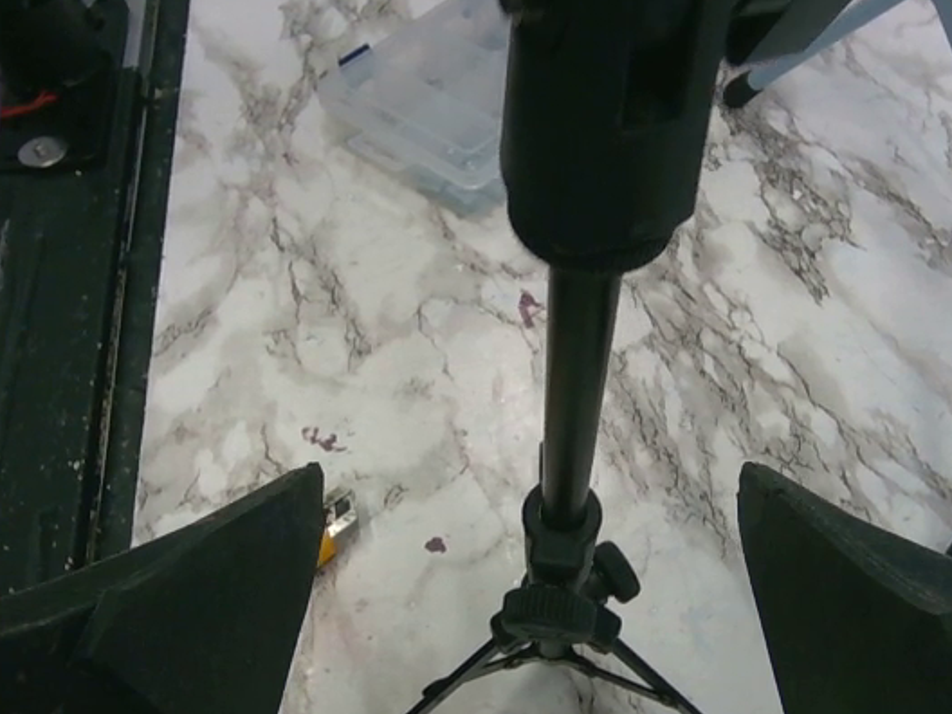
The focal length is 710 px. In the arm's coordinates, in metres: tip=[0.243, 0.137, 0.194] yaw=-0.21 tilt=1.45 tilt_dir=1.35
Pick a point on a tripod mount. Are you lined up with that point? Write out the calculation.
Tripod mount: pixel (619, 36)
Going straight down, the gripper lands at: (527, 485)
Error right in the image ~ 0.007 m
Error up in the image ~ -0.008 m (measured parallel to the ground, though from here the point appears above the landing spot)
Image right, in the arm's axes = (cos(yaw), sin(yaw)) = (cos(-0.21), sin(-0.21)) = (0.978, -0.208)
Image up, in the arm's axes = (-sin(yaw), cos(yaw)) = (0.208, 0.978)
Move = error right * image right + error up * image up = 0.007 * (0.978, -0.208) + (-0.008) * (0.208, 0.978) = (0.005, -0.009) m
Target = tip + move = (0.243, 0.137) + (0.005, -0.009) = (0.248, 0.128) m
Length of the move = sqrt(0.005**2 + (-0.009)**2) = 0.010 m
Lined up (within 0.02 m)? 0.010 < 0.02, so yes
